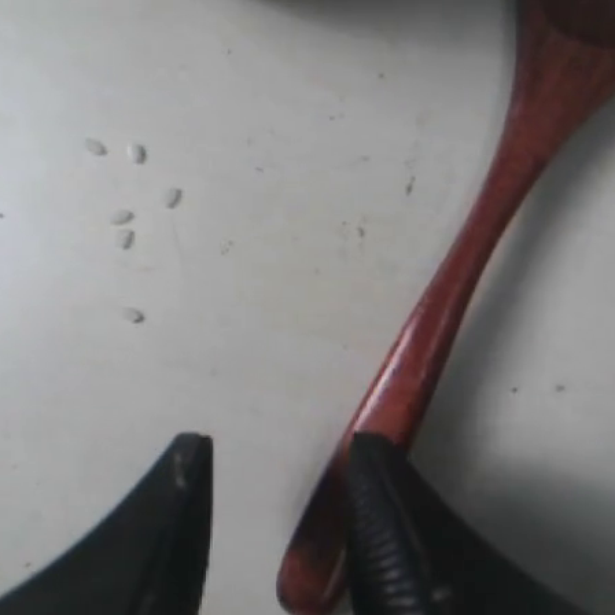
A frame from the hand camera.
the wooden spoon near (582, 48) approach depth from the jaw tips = 3.7 centimeters
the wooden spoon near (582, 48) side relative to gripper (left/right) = right
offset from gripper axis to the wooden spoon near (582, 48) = 5.8 centimeters to the right, 7.1 centimeters up
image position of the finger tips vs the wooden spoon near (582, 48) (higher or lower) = lower
